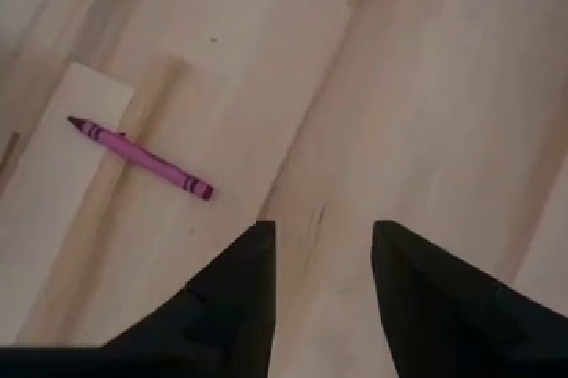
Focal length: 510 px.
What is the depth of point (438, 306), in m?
0.073
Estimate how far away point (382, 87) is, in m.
0.282
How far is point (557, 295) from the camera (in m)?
0.268
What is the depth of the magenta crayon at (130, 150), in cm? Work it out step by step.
Actual span ≈ 9.2 cm
Edges: (71, 116), (211, 196)
Span in pixels = √((211 - 71)² + (196 - 116)²) = 161 px
Distance = focal length · actual span / span in pixels = 510 · 9.2 / 161 = 29.1 cm
